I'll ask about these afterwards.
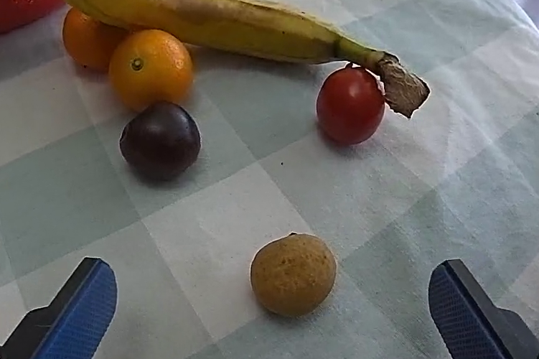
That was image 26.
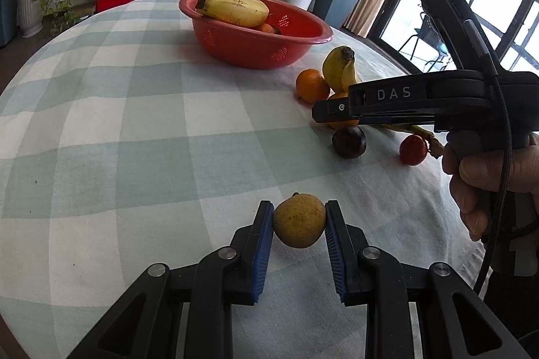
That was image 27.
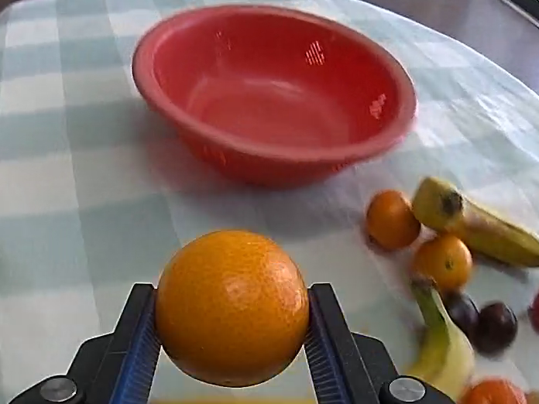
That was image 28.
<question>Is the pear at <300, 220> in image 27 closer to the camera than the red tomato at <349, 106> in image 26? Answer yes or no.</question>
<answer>yes</answer>
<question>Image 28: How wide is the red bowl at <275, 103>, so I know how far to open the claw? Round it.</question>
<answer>0.19 meters</answer>
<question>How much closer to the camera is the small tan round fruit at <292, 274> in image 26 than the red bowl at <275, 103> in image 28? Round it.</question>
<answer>0.26 meters</answer>
